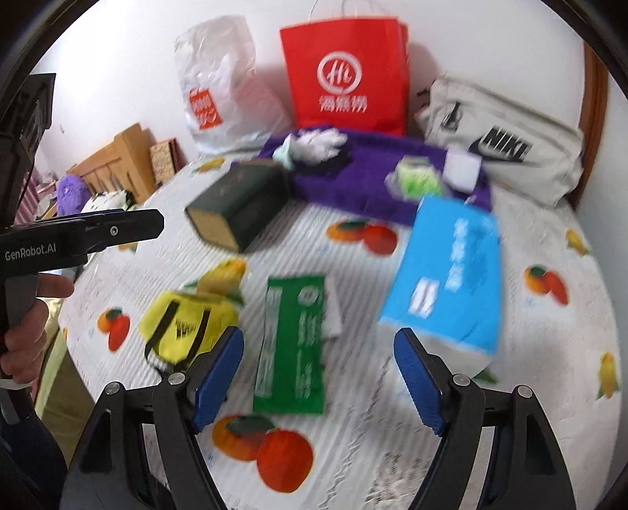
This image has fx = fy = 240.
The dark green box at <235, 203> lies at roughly 9.6 inches from the camera.
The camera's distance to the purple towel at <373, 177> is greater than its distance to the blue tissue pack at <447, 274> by 7.6 inches.
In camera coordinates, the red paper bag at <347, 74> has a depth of 13.2 inches.
